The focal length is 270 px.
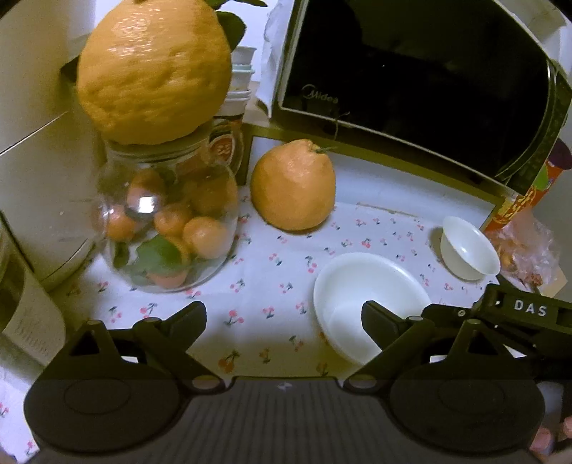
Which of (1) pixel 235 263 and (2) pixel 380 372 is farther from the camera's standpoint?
(1) pixel 235 263

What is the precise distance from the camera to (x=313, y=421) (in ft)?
0.15

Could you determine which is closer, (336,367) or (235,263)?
(336,367)

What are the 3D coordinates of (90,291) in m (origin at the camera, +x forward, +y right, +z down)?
(0.185, -0.169, 0.043)

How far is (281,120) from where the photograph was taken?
12.87 inches

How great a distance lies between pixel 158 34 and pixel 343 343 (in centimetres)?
24.8

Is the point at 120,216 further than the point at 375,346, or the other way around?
the point at 375,346

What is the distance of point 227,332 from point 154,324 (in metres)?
0.11

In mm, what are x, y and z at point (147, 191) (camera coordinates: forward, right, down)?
(168, -96, -36)

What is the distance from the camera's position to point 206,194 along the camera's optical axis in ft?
0.69

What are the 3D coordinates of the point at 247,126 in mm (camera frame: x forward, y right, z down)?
(307, -45, -144)

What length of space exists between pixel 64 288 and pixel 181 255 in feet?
0.41

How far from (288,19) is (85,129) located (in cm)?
22.9

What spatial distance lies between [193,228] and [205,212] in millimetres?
18

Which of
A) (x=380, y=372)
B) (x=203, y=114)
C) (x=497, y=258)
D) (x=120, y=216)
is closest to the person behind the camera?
(x=380, y=372)

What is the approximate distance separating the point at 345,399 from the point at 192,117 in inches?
5.57

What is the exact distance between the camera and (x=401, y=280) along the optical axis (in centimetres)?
23.0

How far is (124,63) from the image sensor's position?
0.270ft

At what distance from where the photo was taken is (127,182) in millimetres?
161

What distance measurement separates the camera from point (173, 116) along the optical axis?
0.11m

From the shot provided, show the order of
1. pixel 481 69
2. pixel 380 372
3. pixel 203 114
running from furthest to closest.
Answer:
pixel 481 69 → pixel 203 114 → pixel 380 372

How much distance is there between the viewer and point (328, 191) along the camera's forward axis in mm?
264

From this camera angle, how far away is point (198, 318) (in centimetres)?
12.0
